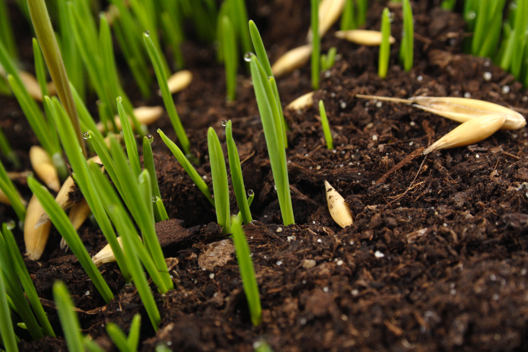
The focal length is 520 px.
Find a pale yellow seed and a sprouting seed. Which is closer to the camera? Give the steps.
Pale yellow seed: pixel (470, 132), depth ~ 7.6 cm
Sprouting seed: pixel (363, 37), depth ~ 9.6 cm
Compare the depths: 7.6 < 9.6
Closer: pale yellow seed
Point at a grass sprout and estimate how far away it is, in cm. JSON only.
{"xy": [273, 138], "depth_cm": 6.2}
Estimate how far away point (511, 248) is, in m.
0.063
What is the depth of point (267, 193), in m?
0.080
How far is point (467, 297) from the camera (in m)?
0.056
